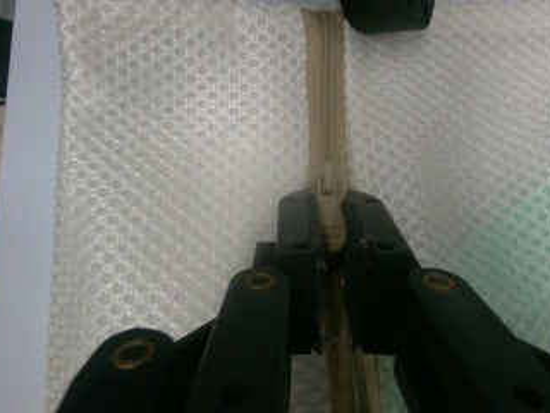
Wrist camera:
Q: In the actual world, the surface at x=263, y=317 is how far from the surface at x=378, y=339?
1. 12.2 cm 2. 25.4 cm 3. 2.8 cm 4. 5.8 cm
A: 3
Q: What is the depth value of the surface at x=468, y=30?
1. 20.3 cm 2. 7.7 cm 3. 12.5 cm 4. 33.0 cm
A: 3
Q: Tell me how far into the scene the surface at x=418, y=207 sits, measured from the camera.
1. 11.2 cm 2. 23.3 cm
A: 1
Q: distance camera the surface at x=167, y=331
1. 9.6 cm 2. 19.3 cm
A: 1
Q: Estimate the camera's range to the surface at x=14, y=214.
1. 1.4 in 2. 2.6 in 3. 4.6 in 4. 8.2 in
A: 3
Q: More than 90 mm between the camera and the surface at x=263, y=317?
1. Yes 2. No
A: 2
